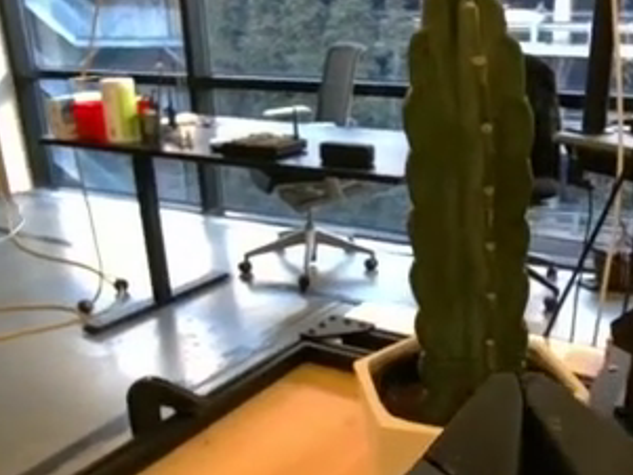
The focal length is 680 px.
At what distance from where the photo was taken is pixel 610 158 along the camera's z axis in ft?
3.59

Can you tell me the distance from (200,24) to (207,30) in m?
0.05

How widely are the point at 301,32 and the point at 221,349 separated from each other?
181.1 centimetres

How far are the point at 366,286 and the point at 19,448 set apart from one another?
162.0 centimetres

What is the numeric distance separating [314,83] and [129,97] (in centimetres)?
133.0

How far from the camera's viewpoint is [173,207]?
4633 millimetres

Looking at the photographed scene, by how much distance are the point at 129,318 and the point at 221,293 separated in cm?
44.1

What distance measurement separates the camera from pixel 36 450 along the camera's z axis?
220.8cm

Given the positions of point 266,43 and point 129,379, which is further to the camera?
point 266,43

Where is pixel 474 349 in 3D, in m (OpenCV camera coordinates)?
(0.090, 0.064, 0.377)

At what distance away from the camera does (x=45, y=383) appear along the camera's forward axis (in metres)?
2.65

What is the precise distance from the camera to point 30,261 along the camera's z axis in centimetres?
401.0

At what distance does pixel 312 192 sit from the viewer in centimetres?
339.0

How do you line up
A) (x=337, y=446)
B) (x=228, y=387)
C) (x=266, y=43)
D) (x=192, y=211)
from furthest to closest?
(x=192, y=211) → (x=266, y=43) → (x=228, y=387) → (x=337, y=446)

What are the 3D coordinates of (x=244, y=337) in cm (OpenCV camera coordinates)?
(-28.2, 41.7, 290.8)

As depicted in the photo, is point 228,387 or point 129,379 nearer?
point 228,387

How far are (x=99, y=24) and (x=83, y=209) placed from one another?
1.17 m

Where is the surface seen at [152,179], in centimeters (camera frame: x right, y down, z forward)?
(-69.3, -24.6, 319.3)

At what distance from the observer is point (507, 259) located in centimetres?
36.2

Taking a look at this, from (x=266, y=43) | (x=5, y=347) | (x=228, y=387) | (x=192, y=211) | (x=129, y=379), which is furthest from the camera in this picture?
(x=192, y=211)

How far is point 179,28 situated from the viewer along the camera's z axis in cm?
416.6

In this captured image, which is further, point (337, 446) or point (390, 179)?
point (390, 179)

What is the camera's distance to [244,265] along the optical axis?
142.16 inches
